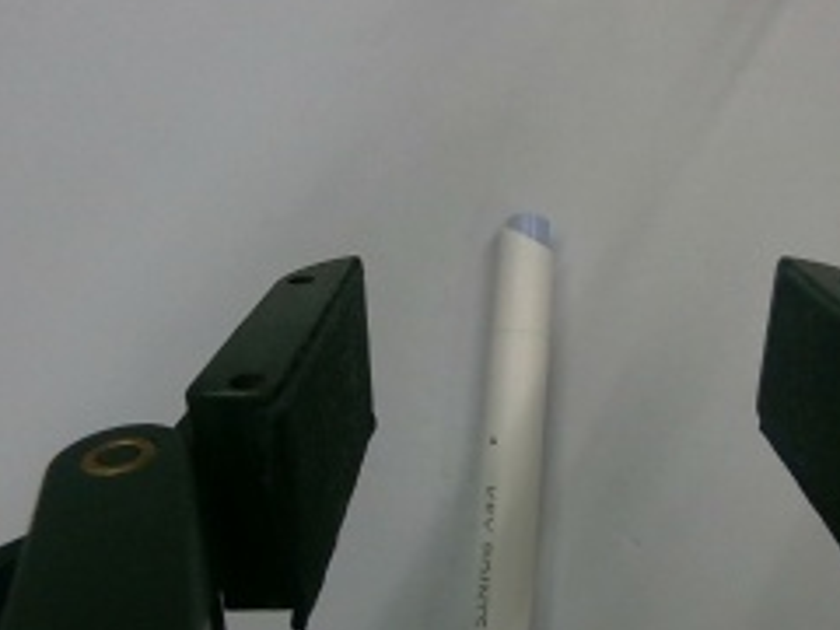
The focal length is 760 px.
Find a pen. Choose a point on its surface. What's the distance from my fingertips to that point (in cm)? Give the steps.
Where the fingertips would meet: pixel (582, 360), depth ≈ 11.2 cm
Pen: pixel (509, 505), depth ≈ 15.9 cm
Forward = object depth − fingertip depth = 15.9 − 11.2 = 4.7 cm
Right of the fingertips ≈ -1.1 cm
Down from the fingertips ≈ 3.1 cm
Straight-line distance = √(forward² + right² + down²) = √(4.7² + (-1.1)² + 3.1²) = 5.7 cm
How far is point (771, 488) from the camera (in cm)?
17.1
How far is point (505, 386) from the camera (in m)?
0.165
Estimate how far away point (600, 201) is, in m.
0.187
